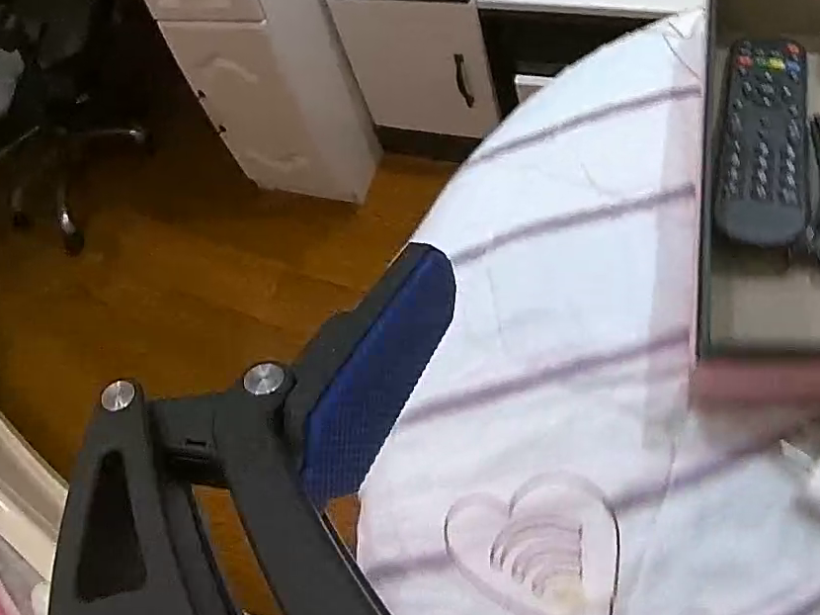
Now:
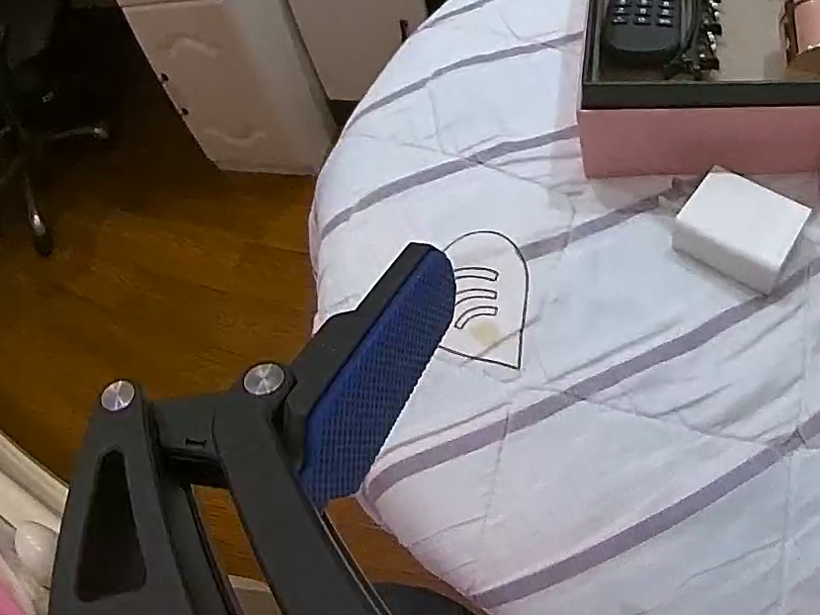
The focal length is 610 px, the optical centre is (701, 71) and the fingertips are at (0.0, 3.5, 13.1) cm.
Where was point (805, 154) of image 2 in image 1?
out of view
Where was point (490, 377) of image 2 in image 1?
out of view
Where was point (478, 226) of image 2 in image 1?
[559, 466]
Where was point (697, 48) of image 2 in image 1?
out of view
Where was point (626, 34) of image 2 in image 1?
[742, 213]
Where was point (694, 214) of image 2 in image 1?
out of view
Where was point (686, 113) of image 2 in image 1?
out of view
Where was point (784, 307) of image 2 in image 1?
out of view
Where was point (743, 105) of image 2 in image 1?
out of view
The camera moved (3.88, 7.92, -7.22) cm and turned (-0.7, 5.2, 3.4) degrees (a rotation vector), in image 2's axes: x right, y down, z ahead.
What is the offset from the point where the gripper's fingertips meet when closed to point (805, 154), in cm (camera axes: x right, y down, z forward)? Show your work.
Match in image 1: out of view, so can't triangulate
Depth by eye ≈ 29.0 cm
Right of the camera ≈ 5.1 cm
Down from the camera ≈ 4.0 cm
Offset = (right, down, depth) - fingertips = (5.1, 4.0, 29.0) - (0.0, 3.5, 13.1) = (5.1, 0.5, 15.9) cm
Between the fingers? no
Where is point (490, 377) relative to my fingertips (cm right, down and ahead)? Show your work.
Match in image 1: out of view, so can't triangulate
Depth by eye ≈ 20.7 cm
Right of the camera ≈ -8.2 cm
Down from the camera ≈ 12.0 cm
Offset = (right, down, depth) - fingertips = (-8.2, 12.0, 20.7) - (0.0, 3.5, 13.1) = (-8.2, 8.5, 7.6) cm
Between the fingers? no
